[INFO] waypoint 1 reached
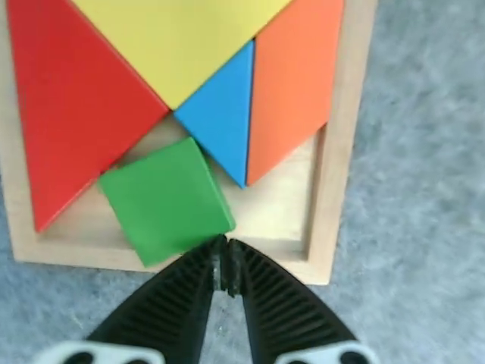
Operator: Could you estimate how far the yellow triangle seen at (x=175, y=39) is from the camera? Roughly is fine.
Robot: 10 cm
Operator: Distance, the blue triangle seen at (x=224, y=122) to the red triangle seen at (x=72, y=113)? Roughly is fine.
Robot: 5 cm
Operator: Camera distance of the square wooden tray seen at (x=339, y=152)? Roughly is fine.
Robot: 12 cm
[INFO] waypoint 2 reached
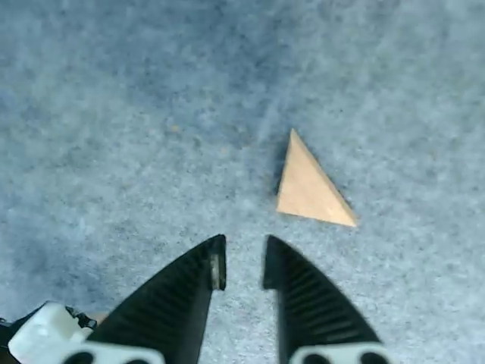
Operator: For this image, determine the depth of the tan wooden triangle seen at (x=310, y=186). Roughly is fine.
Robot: 13 cm
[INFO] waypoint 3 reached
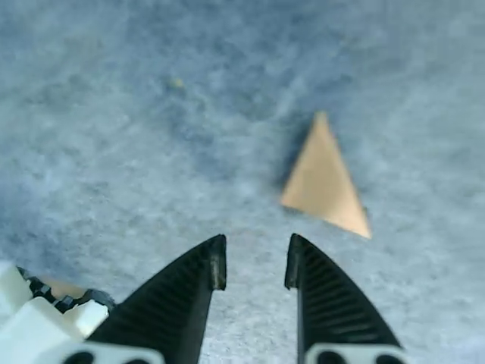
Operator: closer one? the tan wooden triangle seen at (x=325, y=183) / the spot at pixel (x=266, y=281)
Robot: the tan wooden triangle seen at (x=325, y=183)
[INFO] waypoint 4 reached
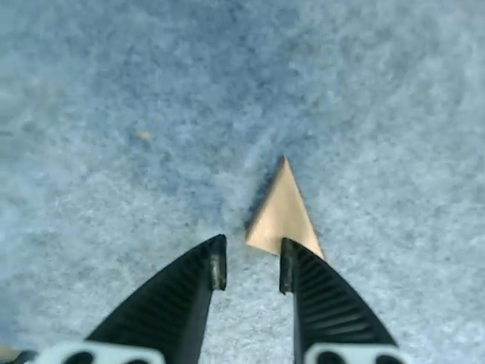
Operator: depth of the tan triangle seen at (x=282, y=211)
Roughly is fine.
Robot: 12 cm
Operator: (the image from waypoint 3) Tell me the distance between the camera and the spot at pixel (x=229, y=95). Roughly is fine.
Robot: 11 cm
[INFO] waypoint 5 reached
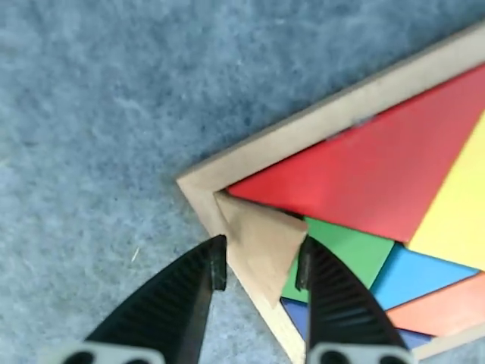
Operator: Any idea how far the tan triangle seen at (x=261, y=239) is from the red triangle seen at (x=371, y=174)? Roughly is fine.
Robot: 4 cm
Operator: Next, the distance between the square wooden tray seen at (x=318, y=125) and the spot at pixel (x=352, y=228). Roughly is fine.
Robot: 4 cm
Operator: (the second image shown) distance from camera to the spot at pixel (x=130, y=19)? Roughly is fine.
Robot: 12 cm
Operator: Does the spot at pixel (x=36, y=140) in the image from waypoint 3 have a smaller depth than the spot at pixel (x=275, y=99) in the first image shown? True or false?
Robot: false
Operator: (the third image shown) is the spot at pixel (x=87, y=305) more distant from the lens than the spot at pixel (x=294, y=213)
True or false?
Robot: true
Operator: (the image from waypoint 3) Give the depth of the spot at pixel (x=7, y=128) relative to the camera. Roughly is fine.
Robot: 14 cm
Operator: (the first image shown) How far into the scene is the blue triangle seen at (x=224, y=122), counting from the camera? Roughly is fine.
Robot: 11 cm
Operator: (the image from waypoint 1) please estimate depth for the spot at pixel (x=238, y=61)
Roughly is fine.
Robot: 10 cm
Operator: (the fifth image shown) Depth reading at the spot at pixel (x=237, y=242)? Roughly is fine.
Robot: 12 cm
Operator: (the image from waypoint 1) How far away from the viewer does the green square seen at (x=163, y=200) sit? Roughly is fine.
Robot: 12 cm
